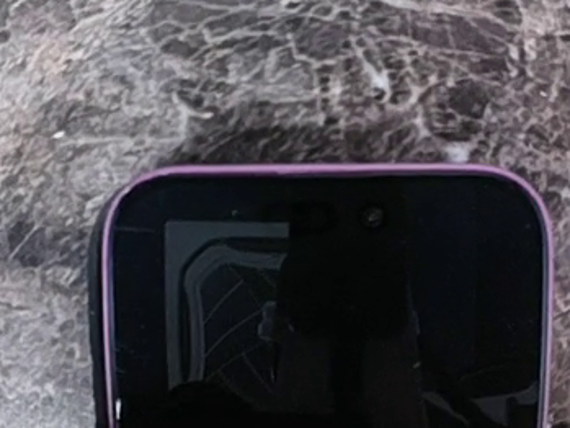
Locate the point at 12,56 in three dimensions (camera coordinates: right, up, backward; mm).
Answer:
(-59, 33, -108)

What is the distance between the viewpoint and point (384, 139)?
105 mm

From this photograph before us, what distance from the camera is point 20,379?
103 mm

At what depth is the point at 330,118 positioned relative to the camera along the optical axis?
0.106 meters

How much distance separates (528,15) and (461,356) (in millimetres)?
73

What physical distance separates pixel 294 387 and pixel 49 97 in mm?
75

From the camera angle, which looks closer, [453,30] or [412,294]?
[412,294]

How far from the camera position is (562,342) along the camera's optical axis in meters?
0.101

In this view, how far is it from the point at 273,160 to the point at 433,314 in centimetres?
4.2

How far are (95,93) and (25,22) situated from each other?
0.025m

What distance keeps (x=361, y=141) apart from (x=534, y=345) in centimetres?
4.9

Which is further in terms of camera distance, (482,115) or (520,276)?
(482,115)

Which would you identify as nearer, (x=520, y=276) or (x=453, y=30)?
(x=520, y=276)

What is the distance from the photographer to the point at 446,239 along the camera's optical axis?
0.081 metres

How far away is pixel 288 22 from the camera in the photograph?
0.352ft

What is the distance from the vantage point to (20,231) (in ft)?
0.345

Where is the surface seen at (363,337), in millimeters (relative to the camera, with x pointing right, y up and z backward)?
(12, -18, -82)

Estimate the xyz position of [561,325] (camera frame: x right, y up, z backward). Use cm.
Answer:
(5.5, -2.3, -10.2)

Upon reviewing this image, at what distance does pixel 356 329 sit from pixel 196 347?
0.081 ft

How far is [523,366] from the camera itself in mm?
80

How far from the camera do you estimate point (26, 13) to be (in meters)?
0.109
